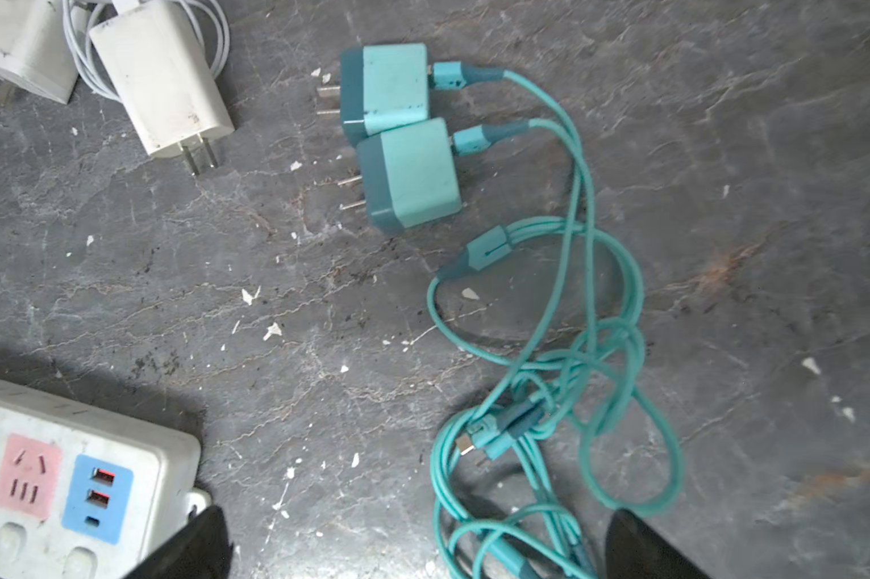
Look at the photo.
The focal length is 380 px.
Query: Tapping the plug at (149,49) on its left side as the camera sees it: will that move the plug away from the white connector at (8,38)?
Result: yes
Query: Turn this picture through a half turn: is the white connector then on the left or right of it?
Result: right
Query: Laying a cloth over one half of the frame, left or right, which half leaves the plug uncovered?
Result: right
